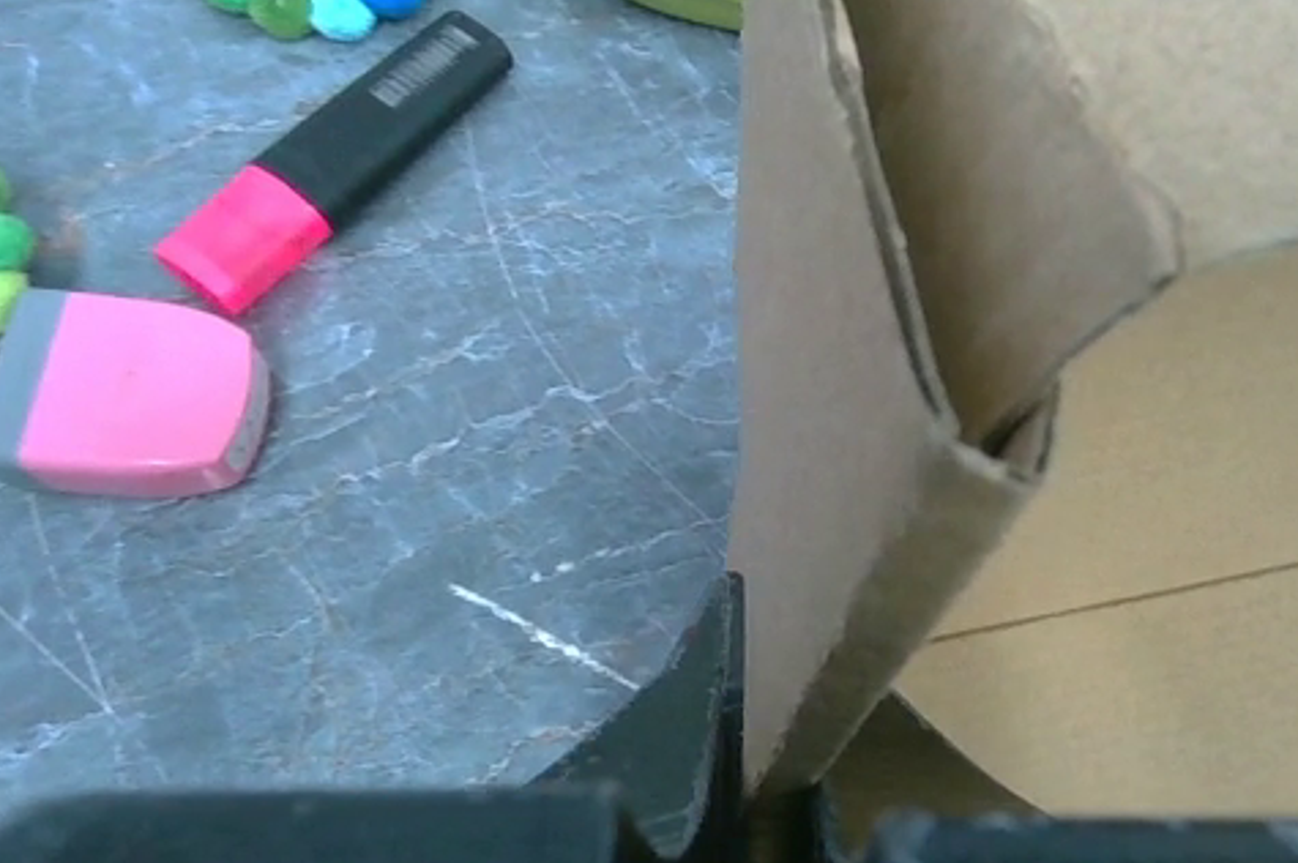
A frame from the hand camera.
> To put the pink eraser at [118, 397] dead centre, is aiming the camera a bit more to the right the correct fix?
No.
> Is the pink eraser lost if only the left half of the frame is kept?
No.
